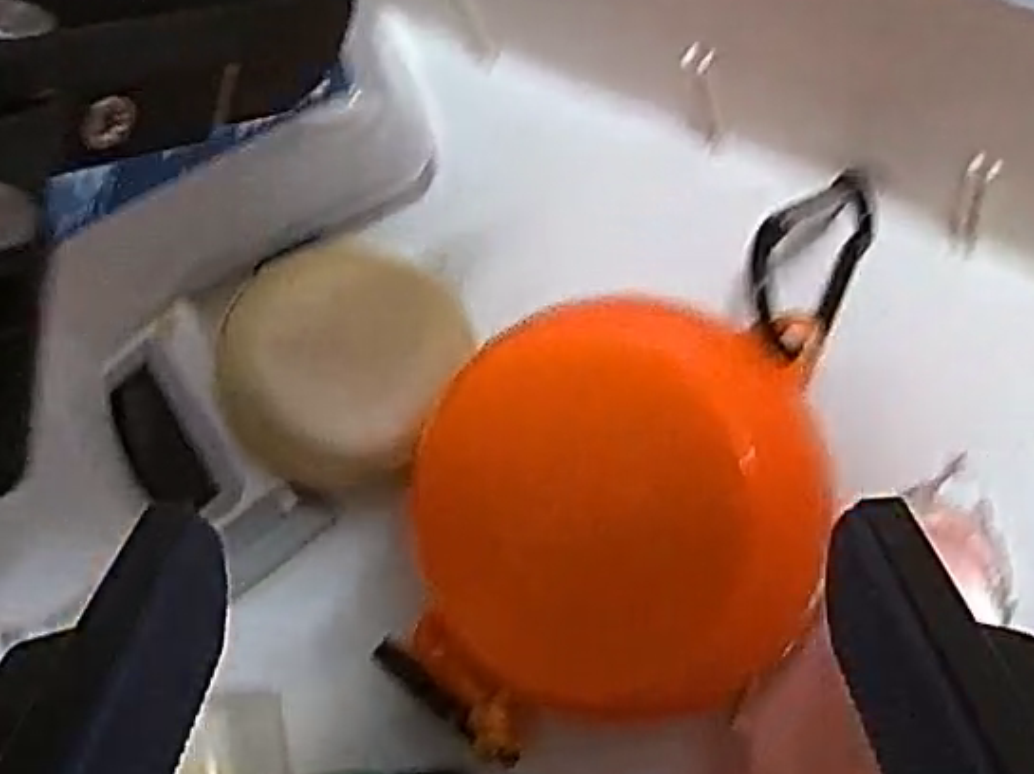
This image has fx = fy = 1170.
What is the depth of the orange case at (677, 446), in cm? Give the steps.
Actual span ≈ 7.0 cm
Edges: (429, 410), (831, 469)
Apparent span = √((831 − 429)² + (469 − 410)²) = 406 px
Depth = focal length × actual span / apparent span = 1170 × 7.0 / 406 = 20.2 cm
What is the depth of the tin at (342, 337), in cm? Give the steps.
Actual span ≈ 5.3 cm
Edges: (265, 473), (392, 250)
Apparent span = √((392 − 265)² + (473 − 250)²) = 257 px
Depth = focal length × actual span / apparent span = 1170 × 5.3 / 257 = 24.1 cm
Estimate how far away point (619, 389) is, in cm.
19.1
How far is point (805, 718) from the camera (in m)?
0.189
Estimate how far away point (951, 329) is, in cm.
22.5
